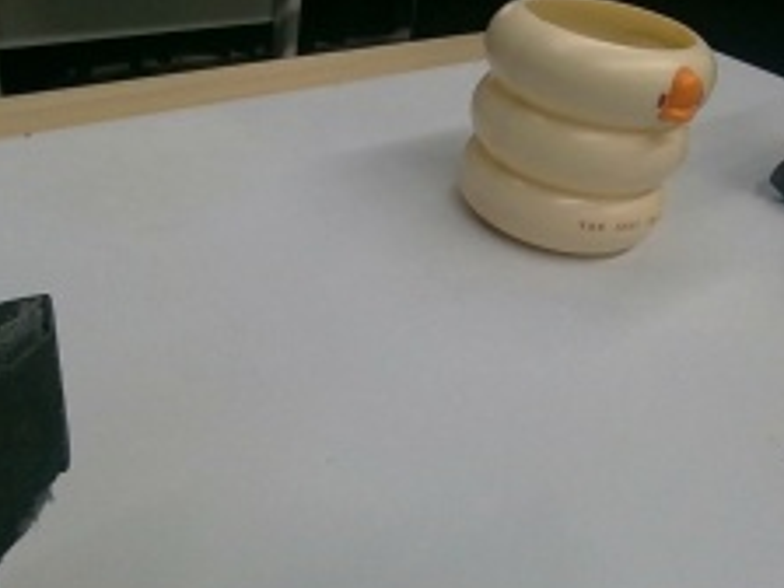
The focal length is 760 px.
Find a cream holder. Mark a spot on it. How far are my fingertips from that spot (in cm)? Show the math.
Where the fingertips would meet: pixel (436, 316), depth ≈ 11.2 cm
Cream holder: pixel (596, 85), depth ≈ 30.5 cm
Forward = object depth - fingertip depth = 30.5 - 11.2 = 19.3 cm
Right of the fingertips ≈ 8.3 cm
Down from the fingertips ≈ -8.1 cm
Straight-line distance = √(forward² + right² + down²) = √(19.3² + 8.3² + (-8.1)²) = 22.5 cm
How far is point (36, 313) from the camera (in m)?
0.077
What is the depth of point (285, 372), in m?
0.261
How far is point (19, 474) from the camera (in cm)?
7.4
